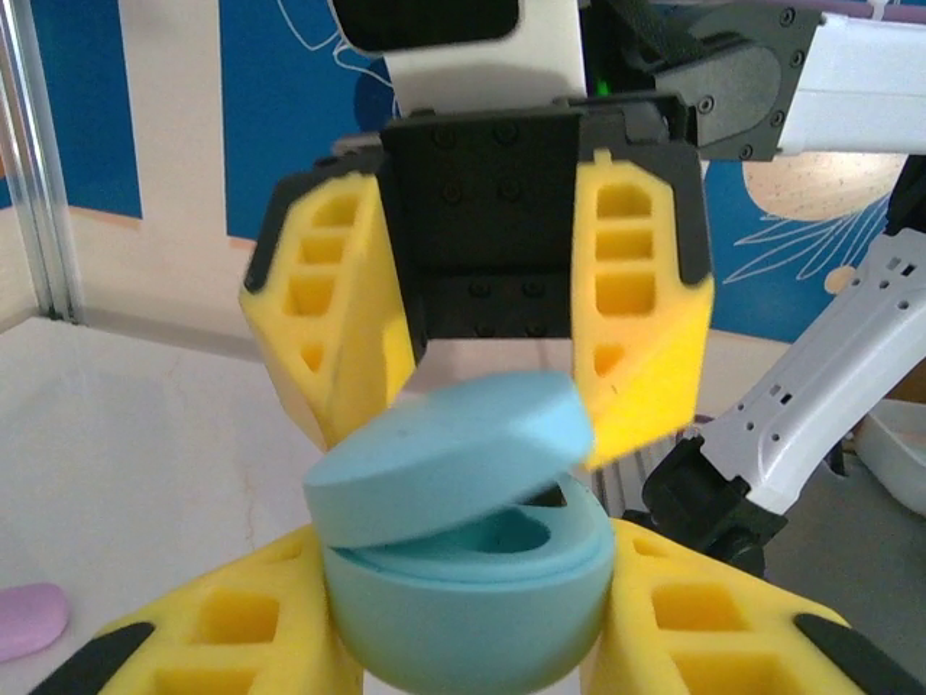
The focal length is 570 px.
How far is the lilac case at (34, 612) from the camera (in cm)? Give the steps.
True span: about 4.2 cm
Endpoints: (34, 584), (34, 652)
Span in the image = 652 - 584 = 68 px
Distance from the camera = focal length * true span / span in the image = 570 * 4.2 / 68 = 35.2 cm
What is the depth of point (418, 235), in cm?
16.0
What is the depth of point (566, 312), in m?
0.167
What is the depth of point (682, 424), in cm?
11.0
